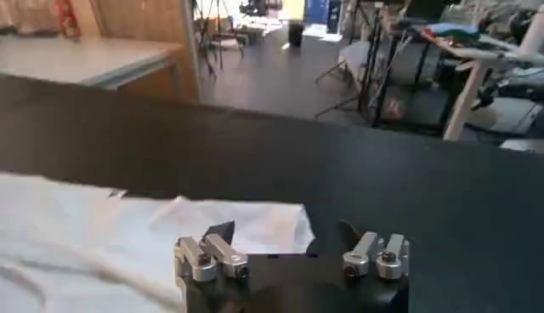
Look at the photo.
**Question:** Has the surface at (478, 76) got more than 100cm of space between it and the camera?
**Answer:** yes

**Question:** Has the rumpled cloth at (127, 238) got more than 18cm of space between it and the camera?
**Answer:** yes

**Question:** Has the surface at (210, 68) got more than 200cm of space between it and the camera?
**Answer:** yes

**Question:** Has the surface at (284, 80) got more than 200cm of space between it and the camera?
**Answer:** yes

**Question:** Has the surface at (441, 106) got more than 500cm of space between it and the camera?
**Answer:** no

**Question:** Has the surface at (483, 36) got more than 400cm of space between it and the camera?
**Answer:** no

